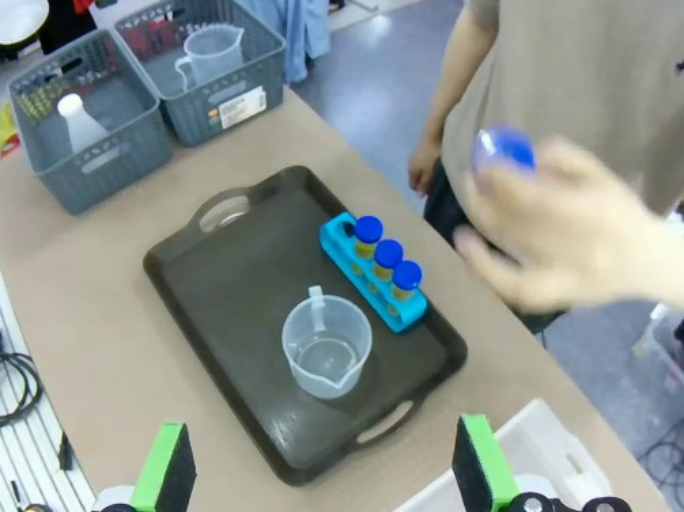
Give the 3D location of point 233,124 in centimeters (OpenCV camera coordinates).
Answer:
(-18.3, -22.7, 81.3)

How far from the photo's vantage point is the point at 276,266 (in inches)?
27.03

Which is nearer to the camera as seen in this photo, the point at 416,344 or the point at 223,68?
the point at 416,344

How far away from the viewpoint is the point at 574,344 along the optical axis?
156.8cm

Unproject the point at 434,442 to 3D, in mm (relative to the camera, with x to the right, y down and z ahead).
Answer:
(117, 228, 575)

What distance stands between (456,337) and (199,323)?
0.34m

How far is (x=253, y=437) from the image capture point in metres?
0.55

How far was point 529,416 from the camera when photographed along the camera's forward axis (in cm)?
52.9

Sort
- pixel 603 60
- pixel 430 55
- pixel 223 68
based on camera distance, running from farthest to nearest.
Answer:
1. pixel 430 55
2. pixel 223 68
3. pixel 603 60

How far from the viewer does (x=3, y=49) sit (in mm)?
2288

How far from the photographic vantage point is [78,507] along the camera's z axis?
627 mm

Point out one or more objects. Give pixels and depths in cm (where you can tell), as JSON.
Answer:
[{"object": "tray", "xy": [227, 275], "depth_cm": 67.9}, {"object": "beaker", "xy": [325, 351]}]

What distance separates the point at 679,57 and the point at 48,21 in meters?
1.90

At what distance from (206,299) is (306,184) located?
23.3 centimetres

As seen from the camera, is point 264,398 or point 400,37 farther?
point 400,37

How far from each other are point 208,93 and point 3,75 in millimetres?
2485

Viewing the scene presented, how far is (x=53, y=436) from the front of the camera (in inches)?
26.68

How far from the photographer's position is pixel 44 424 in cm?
69.0
